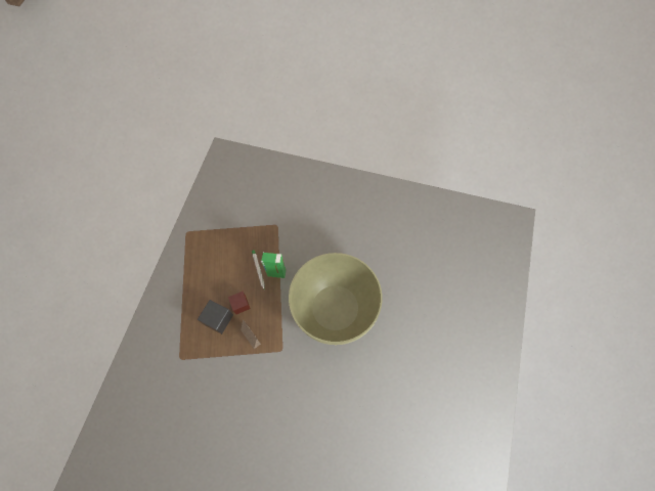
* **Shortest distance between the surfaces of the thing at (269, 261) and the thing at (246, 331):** 10.9 cm
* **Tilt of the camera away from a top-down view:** 23 deg
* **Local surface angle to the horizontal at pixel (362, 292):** 49 deg
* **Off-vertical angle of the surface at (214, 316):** 90 deg
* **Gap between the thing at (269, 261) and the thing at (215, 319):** 10.5 cm
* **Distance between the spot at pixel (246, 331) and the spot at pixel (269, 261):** 14.7 cm
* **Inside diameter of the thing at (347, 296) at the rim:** 16.9 cm
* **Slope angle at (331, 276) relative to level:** 48 deg
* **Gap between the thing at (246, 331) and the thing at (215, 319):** 2.9 cm
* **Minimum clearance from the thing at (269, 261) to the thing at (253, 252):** 1.0 cm
